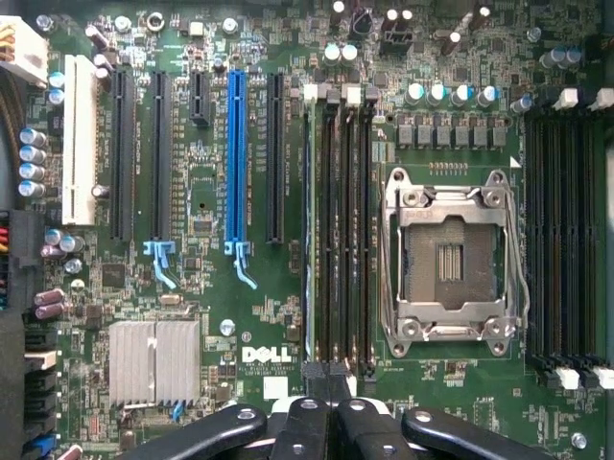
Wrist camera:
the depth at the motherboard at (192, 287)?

Depth: 206 mm.

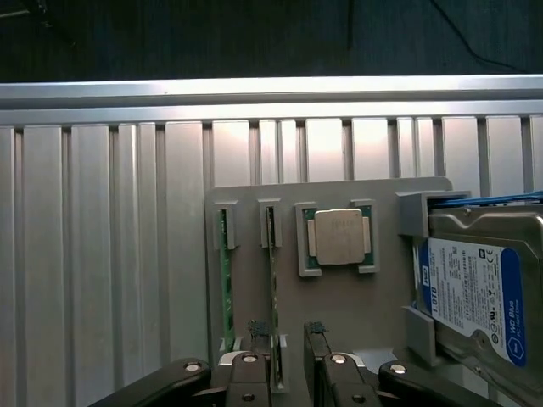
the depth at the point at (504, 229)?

Depth: 169 mm.

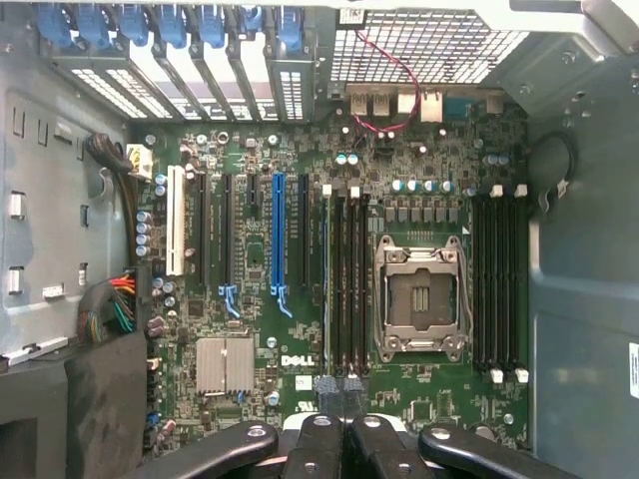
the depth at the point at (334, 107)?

Depth: 326 mm.

